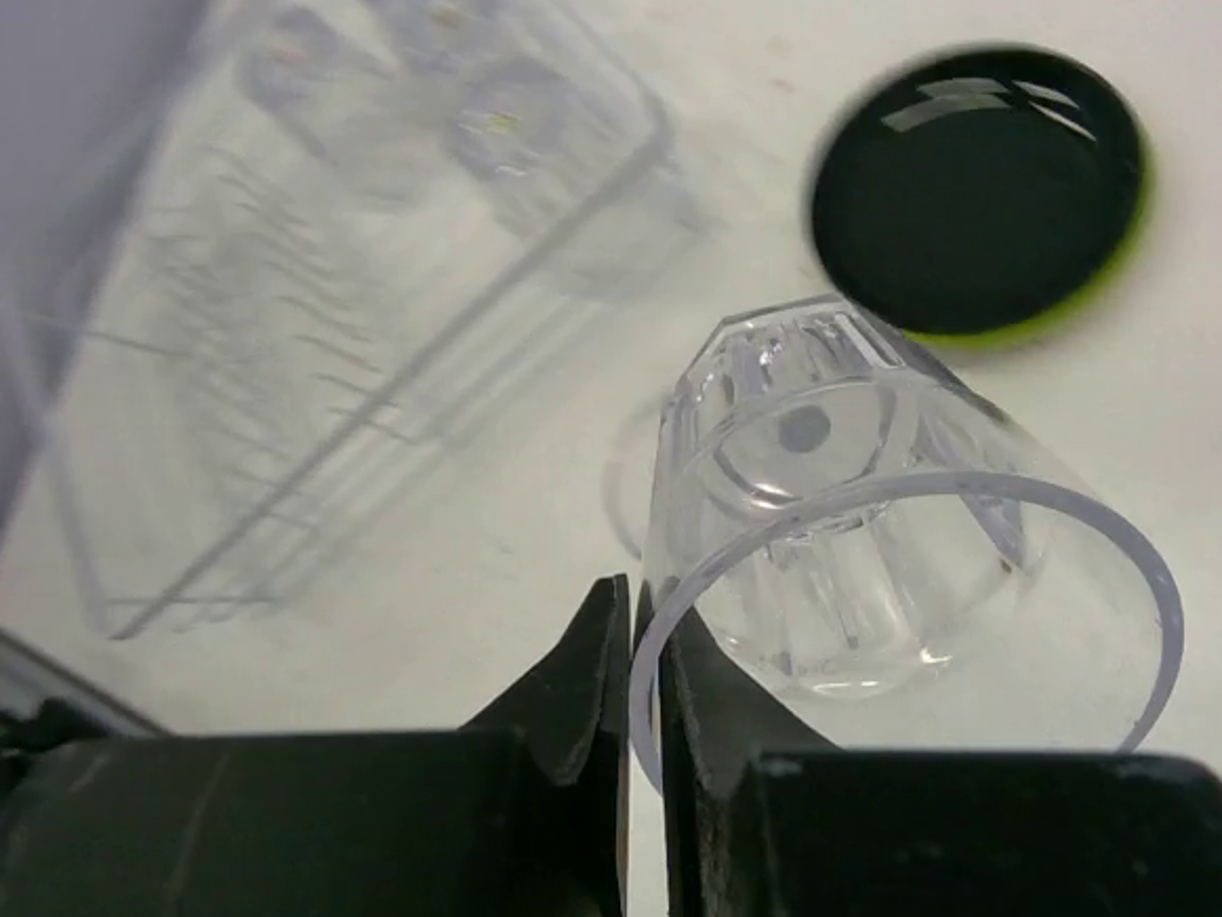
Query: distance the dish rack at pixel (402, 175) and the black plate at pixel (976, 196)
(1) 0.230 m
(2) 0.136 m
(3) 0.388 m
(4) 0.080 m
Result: 3
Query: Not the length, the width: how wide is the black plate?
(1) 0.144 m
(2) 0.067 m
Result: 1
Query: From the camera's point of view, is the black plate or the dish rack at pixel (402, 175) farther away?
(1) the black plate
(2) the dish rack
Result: 2
